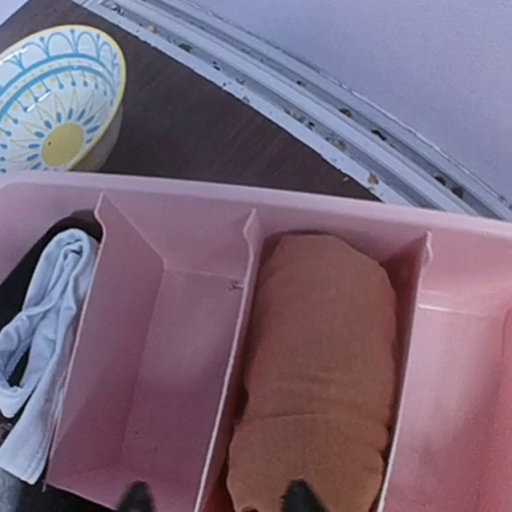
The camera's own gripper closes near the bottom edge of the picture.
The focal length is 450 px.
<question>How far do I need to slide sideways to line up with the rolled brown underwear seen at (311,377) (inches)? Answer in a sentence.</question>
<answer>The TCP must translate sideways to align with the rolled brown underwear seen at (311,377), by 1.1 inches right.</answer>
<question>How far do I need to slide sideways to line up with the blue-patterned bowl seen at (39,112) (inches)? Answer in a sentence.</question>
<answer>The TCP must translate sideways to align with the blue-patterned bowl seen at (39,112), by 4.6 inches left.</answer>
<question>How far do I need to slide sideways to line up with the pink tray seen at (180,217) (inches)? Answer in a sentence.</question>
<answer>The TCP must translate sideways to align with the pink tray seen at (180,217), by 0.5 inches left.</answer>
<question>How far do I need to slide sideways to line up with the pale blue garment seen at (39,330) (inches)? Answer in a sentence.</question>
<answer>The TCP must translate sideways to align with the pale blue garment seen at (39,330), by 2.7 inches left.</answer>
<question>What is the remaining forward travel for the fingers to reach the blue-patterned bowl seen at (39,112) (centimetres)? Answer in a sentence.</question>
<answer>The fingertips would draw even with the blue-patterned bowl seen at (39,112) after a forward move of 23.1 centimetres.</answer>
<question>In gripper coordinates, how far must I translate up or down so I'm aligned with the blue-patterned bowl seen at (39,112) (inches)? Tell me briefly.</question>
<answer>It's 2.7 inches up in the gripper's frame.</answer>
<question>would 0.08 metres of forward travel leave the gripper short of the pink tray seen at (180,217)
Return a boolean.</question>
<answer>true</answer>
